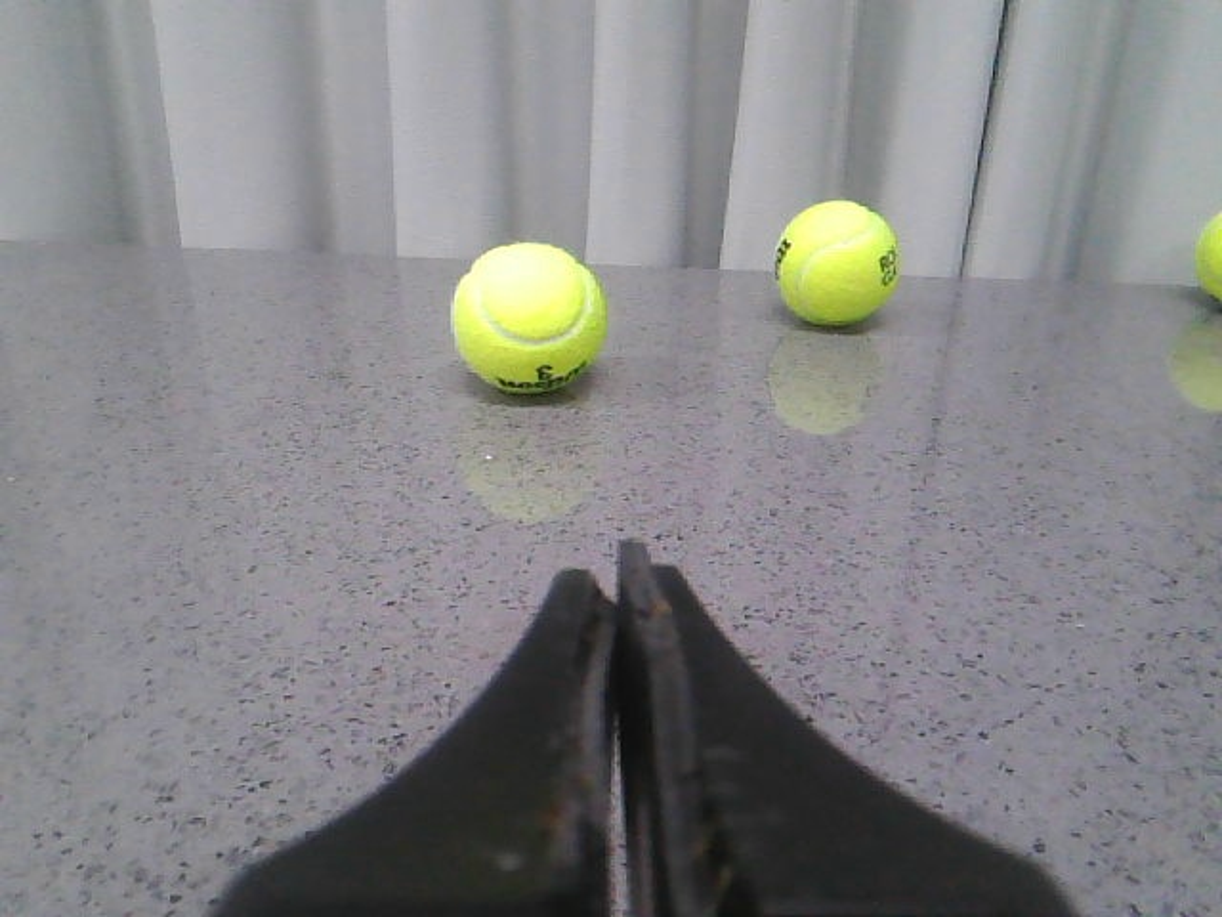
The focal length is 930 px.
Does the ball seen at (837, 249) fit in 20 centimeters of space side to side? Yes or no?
Yes
